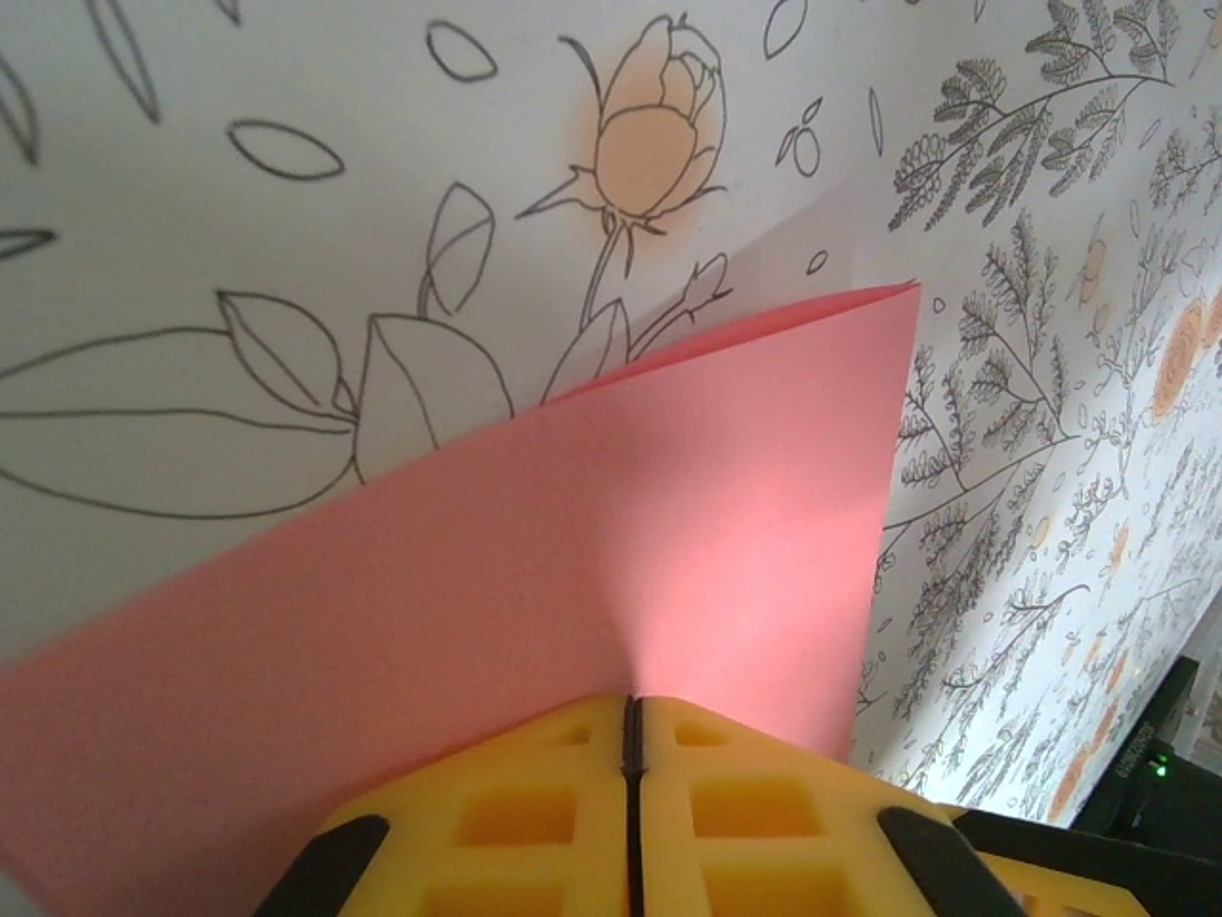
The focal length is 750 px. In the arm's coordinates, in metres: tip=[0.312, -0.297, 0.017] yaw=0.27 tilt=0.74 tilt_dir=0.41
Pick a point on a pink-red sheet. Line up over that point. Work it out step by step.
Pink-red sheet: pixel (631, 537)
Where the gripper would land: (623, 725)
Offset right in the picture ≈ 0.000 m
Offset up in the picture ≈ 0.027 m
Picture right, in the arm's axes = (cos(yaw), sin(yaw)) = (cos(0.27), sin(0.27)) = (0.964, 0.267)
Picture up, in the arm's axes = (-sin(yaw), cos(yaw)) = (-0.267, 0.964)
Move = offset right × picture right + offset up × picture up = 0.000 × (0.964, 0.267) + 0.027 × (-0.267, 0.964) = (-0.007, 0.026) m
New position = tip + move = (0.312, -0.297) + (-0.007, 0.026) = (0.305, -0.271) m
Length of the move = √((-0.007)² + 0.026²) = 0.027 m
Lined up before the move (within 0.02 m)? 0.027 ≥ 0.02, so no
